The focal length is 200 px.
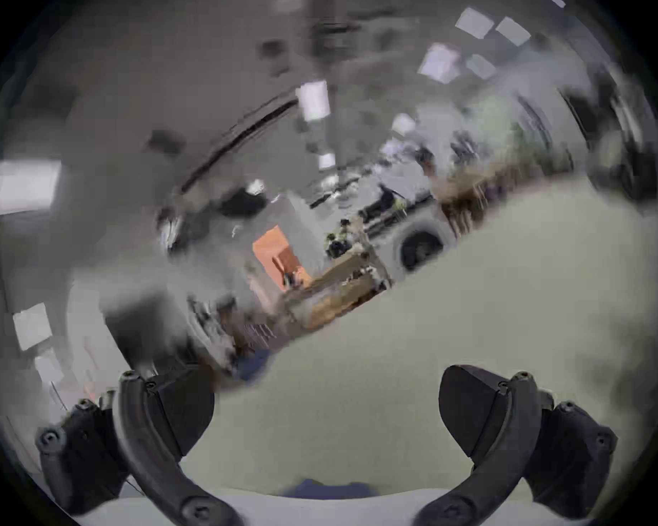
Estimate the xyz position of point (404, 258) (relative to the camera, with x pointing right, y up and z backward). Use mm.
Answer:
(533, 33, -1368)

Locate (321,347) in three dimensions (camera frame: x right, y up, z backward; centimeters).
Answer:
(-2.8, -33.6, -76.0)

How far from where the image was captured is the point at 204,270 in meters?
5.488

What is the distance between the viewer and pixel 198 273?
16.998ft

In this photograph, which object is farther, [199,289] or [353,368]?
[199,289]

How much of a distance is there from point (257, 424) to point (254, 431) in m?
0.034

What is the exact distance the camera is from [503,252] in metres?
0.444

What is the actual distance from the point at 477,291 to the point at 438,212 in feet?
3.518

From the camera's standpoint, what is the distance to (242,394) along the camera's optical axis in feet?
2.451

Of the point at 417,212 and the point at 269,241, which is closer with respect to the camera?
the point at 417,212

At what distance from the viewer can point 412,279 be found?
780 mm

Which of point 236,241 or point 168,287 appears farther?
point 236,241

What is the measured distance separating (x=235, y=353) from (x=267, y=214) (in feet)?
14.647

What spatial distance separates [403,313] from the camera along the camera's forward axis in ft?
1.916

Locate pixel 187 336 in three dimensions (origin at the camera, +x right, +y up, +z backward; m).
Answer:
(-3.369, -1.750, -3.882)

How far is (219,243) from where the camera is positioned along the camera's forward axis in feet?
18.779

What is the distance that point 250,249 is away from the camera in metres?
6.362

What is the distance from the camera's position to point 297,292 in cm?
155.2

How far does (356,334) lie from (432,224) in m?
1.042

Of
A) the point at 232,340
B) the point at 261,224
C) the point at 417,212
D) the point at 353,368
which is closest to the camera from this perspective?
the point at 353,368

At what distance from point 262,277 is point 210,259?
5.965ft

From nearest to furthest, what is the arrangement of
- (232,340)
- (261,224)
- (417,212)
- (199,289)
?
(417,212) < (232,340) < (199,289) < (261,224)

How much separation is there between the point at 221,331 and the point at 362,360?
12.060ft
